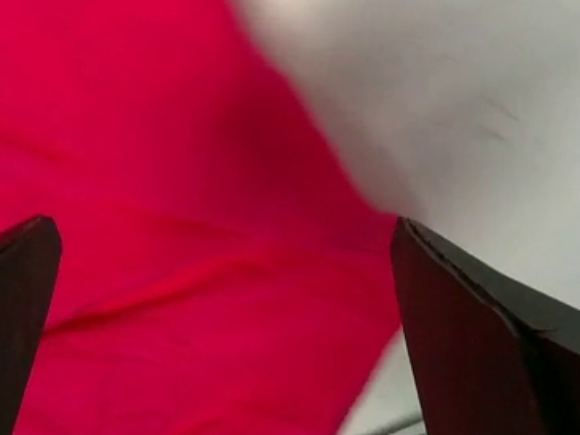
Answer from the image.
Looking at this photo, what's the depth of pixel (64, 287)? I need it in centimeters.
29.1 centimetres
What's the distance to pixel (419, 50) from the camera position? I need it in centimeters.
24.8 centimetres
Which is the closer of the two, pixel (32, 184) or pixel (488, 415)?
pixel (488, 415)
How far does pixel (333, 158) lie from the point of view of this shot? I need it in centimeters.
27.0 centimetres
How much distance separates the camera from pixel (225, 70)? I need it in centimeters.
24.5 centimetres
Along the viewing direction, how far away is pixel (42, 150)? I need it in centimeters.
25.9 centimetres
